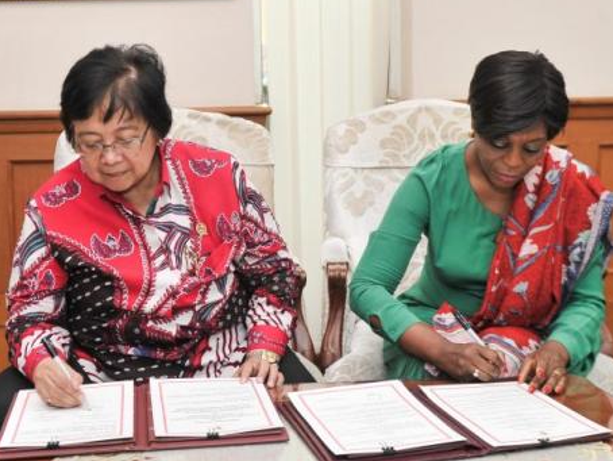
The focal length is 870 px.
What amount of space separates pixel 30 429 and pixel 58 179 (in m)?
0.61

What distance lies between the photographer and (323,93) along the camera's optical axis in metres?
3.47

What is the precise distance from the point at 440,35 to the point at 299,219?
92cm

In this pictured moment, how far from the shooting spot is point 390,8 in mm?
3488

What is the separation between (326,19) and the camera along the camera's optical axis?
3.41 meters

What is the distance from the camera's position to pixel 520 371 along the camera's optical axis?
1.64 meters

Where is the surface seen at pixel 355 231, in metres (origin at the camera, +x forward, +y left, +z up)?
(2.66, -0.15, 0.00)

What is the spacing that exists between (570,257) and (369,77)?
176 cm

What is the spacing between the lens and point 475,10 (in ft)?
11.0

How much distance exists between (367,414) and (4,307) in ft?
7.60

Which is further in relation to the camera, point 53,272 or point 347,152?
point 347,152

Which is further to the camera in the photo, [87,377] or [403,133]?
[403,133]

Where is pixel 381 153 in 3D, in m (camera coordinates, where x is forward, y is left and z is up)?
(2.69, -0.23, 0.24)

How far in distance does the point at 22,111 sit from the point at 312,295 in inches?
53.4

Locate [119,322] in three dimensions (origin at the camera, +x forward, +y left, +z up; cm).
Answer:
(177, 38, -18)

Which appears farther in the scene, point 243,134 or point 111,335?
point 243,134

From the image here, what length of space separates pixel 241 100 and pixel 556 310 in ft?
5.75

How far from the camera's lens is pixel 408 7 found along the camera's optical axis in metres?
3.40

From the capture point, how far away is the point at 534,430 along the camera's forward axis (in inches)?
52.4

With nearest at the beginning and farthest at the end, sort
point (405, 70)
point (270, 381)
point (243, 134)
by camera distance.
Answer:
1. point (270, 381)
2. point (243, 134)
3. point (405, 70)

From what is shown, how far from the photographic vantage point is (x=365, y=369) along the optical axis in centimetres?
208

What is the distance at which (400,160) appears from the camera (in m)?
2.69

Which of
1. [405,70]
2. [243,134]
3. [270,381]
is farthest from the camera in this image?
[405,70]
